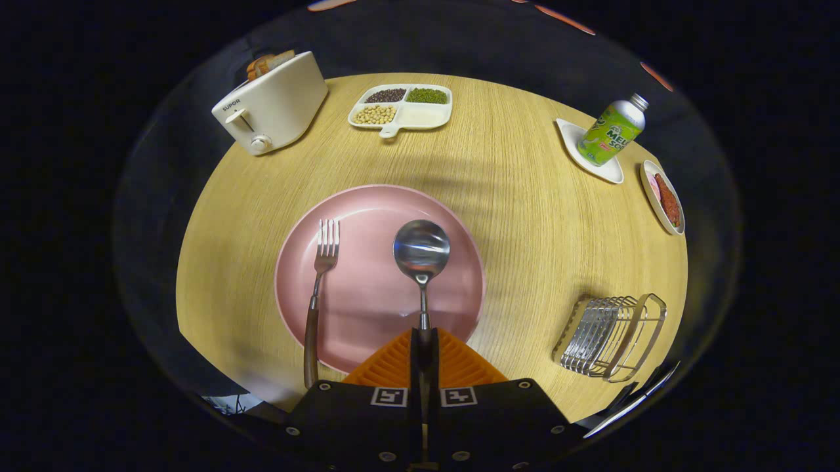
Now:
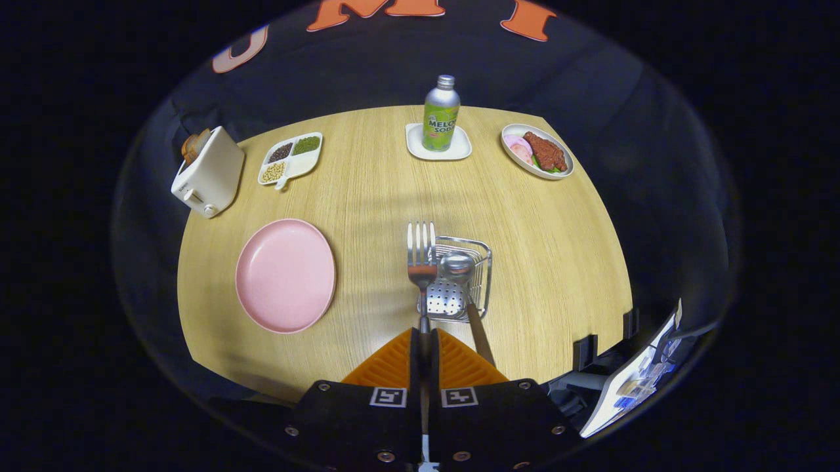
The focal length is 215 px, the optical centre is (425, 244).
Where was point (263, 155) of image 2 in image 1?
[359, 93]
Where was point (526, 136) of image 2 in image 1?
[656, 178]
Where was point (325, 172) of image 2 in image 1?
[458, 137]
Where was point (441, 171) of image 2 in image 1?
[598, 190]
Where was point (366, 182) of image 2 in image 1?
[520, 170]
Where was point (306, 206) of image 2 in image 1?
[426, 175]
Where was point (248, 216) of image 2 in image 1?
[318, 165]
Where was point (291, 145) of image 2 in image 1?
[404, 91]
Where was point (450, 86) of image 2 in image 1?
[643, 108]
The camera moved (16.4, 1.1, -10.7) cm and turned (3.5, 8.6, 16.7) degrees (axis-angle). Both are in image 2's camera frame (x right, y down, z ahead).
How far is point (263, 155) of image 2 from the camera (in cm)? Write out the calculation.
Match in image 1: (359, 93)
Lens distortion: too large to triangulate
Estimated depth ≈ 40.5 cm
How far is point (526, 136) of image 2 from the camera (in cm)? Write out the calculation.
Match in image 1: (656, 178)
Lens distortion: too large to triangulate
Estimated depth ≈ 40.8 cm
